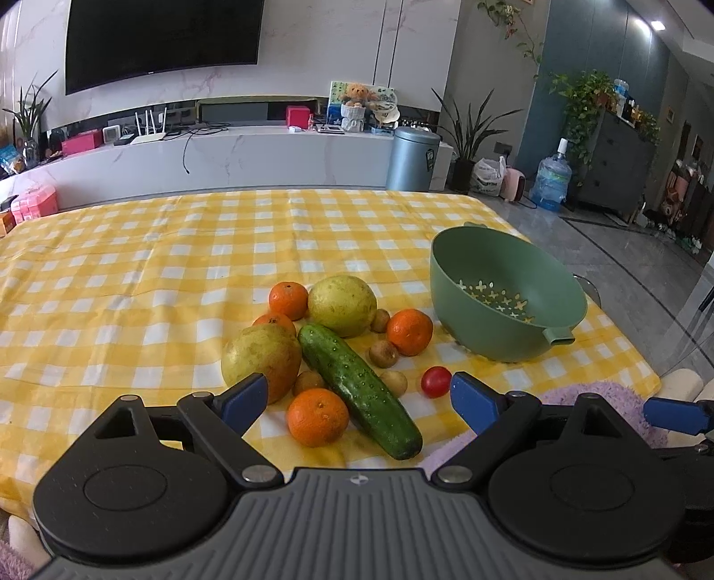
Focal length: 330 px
Quick one: depth of the red tomato located at x=436, y=382? (Unit: mm) Reply in plain English. From where the picture was taken, the red tomato located at x=436, y=382 is about 287 millimeters away.
depth of the empty green colander bowl located at x=507, y=295 relative to the cucumber located at x=359, y=389, how much more
(Unit: mm) Reply in plain English. Seen from the camera, the empty green colander bowl located at x=507, y=295 lies further off than the cucumber located at x=359, y=389 by about 184 millimeters.
Please report the distance between the lens and the surface at x=579, y=127. (Unit: mm) Reply in plain English. Seen from the camera, the surface at x=579, y=127 lies at a depth of 1979 millimeters.
From the camera, how far is the yellow checked tablecloth located at x=134, y=268? (Unit: mm) Reply in plain English. From where the picture was taken, the yellow checked tablecloth located at x=134, y=268 is about 384 millimeters away.
Please report the distance between the lens and the surface at x=169, y=222. (Unit: mm) Reply in plain English. The z-distance from the camera to the surface at x=169, y=222 is 490 millimeters.
What's the camera's distance to the surface at x=298, y=121? (Unit: mm) Reply in plain English. The z-distance from the camera to the surface at x=298, y=121 is 1670 millimeters.
Check which of the surface at x=251, y=240 and the surface at x=304, y=427 is farther from the camera. Reply in plain English. In terms of distance to the camera, between the surface at x=251, y=240 and the surface at x=304, y=427 the larger belongs to the surface at x=251, y=240.
Which one is closer to the lens, the surface at x=536, y=173 or the surface at x=233, y=298, in this image? Reply in plain English. Looking at the surface at x=536, y=173 and the surface at x=233, y=298, the camera sits closer to the surface at x=233, y=298.
